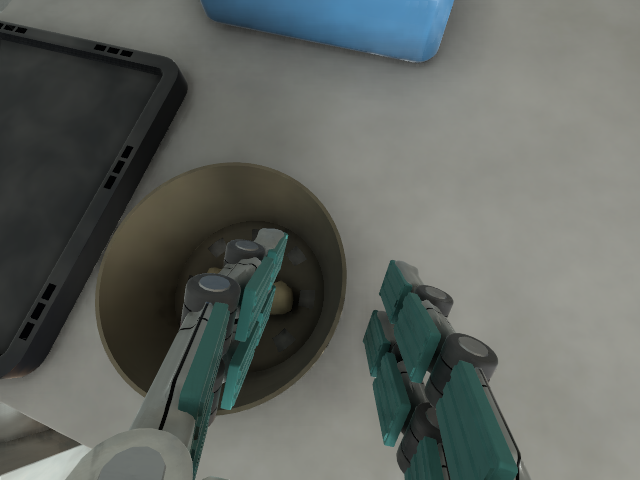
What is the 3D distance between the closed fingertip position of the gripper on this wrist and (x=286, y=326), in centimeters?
7.4

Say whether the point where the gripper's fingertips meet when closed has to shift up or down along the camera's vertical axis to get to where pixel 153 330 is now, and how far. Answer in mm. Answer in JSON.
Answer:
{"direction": "down", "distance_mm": 22}

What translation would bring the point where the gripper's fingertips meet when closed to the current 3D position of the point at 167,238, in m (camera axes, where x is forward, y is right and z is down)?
(0.061, -0.099, -0.032)

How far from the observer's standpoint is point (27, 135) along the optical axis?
261 millimetres

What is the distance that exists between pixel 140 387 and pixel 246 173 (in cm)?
12.0

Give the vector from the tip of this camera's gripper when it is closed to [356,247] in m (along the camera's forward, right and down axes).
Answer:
(0.080, 0.022, -0.025)

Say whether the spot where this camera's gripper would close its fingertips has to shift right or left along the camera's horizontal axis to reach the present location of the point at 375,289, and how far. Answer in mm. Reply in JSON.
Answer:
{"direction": "right", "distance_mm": 33}

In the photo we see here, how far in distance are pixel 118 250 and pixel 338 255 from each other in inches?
4.70

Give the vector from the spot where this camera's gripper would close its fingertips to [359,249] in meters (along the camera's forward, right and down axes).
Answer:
(0.079, 0.024, -0.024)

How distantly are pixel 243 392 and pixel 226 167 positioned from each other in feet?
0.395

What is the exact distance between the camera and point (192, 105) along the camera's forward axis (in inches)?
10.71

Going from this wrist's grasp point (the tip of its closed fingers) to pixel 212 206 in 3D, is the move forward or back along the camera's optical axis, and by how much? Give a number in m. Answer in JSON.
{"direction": "forward", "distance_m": 0.067}

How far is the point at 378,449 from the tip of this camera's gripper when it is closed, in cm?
10.3

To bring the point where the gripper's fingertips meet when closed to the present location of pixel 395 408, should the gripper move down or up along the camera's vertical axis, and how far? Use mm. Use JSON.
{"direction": "down", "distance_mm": 26}

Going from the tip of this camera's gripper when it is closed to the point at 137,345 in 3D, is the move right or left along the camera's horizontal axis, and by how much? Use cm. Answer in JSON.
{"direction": "left", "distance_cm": 10.0}

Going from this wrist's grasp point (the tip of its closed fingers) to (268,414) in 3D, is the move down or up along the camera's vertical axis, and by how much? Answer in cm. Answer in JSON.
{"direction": "down", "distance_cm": 7.4}

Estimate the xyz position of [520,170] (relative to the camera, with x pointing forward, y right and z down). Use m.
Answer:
(0.235, 0.143, -0.050)

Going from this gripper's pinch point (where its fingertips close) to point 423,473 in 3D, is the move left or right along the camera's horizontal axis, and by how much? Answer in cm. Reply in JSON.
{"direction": "right", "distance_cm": 2.5}

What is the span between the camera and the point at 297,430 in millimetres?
194

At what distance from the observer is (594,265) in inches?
8.32
